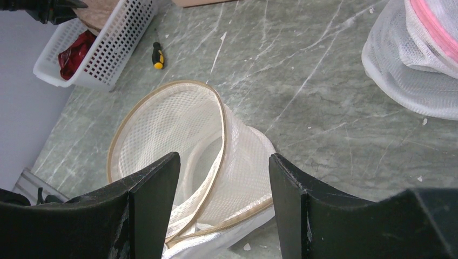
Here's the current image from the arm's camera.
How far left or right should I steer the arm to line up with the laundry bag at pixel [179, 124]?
6.9 centimetres left.
